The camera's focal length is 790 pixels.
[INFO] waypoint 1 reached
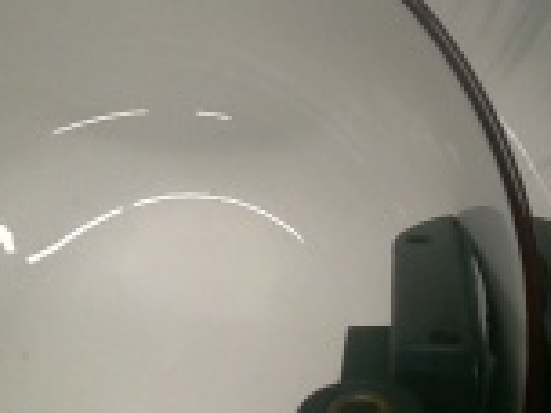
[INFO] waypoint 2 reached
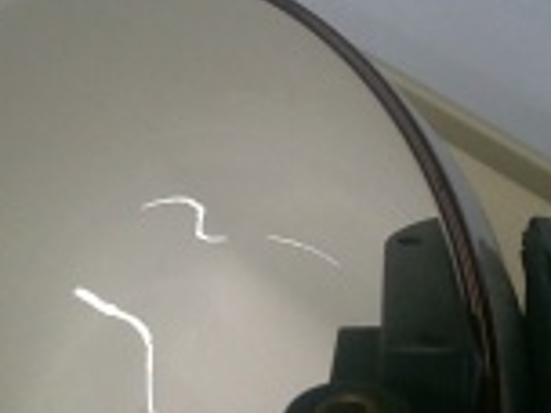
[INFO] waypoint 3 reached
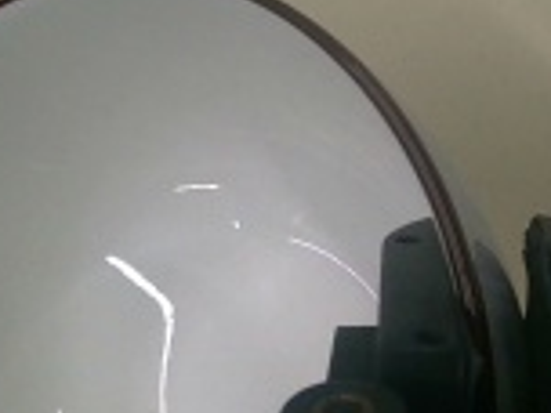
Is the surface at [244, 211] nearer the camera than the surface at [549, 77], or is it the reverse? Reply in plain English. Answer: In this photo, of the surface at [244, 211] and the surface at [549, 77], the one closer to the camera is the surface at [244, 211].
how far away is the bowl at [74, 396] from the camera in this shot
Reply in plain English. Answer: The bowl at [74, 396] appears at a camera distance of 13.8cm.
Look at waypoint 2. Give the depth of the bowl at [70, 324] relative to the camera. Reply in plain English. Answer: The bowl at [70, 324] has a depth from the camera of 13.3cm.
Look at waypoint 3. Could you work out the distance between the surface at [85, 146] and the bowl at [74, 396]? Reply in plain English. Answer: The vector from the surface at [85, 146] to the bowl at [74, 396] has a length of 4.4cm.
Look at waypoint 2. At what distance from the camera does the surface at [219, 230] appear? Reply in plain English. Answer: The surface at [219, 230] is at a depth of 12.3cm.
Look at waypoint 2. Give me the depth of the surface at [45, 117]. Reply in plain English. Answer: Relative to the camera, the surface at [45, 117] sits at a depth of 11.5cm.
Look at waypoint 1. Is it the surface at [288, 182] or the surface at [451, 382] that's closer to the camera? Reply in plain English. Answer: Depth-wise, of the surface at [288, 182] and the surface at [451, 382], the nearer is the surface at [451, 382].
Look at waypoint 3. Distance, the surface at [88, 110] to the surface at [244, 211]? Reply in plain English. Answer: A straight line from the surface at [88, 110] to the surface at [244, 211] would be 2.7cm long.
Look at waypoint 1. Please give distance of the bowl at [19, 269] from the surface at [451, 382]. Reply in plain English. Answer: Measured point to point, the bowl at [19, 269] and the surface at [451, 382] are 9.1cm apart.
